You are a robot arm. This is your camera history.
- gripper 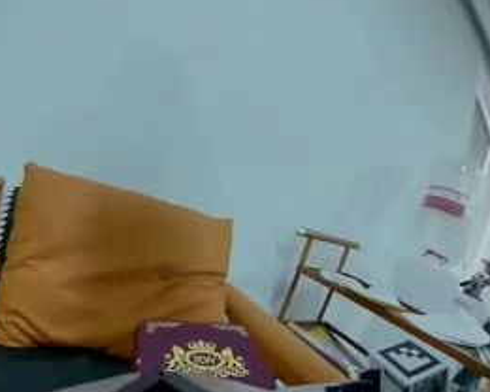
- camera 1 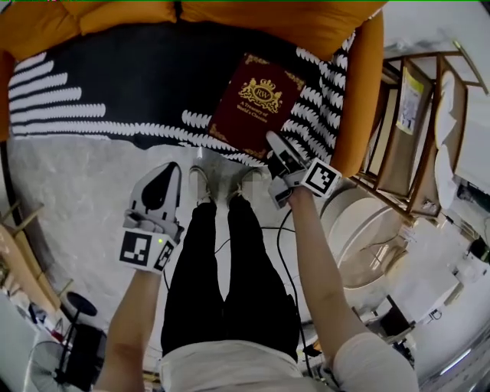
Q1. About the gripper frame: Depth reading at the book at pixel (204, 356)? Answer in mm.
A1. The depth is 306 millimeters.

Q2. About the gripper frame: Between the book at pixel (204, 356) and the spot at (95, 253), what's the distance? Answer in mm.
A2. roughly 322 millimeters

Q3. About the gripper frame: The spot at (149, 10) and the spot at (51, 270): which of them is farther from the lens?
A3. The spot at (149, 10) is further.

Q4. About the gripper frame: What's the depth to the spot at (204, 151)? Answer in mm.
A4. Somewhere near 854 millimeters.

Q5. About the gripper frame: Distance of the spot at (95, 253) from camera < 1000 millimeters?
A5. yes

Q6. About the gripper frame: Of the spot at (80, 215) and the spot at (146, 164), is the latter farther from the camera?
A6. yes

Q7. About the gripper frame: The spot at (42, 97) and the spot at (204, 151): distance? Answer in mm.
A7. 476 millimeters

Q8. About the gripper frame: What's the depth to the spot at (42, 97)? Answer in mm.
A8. The camera is 569 millimeters from the spot at (42, 97).

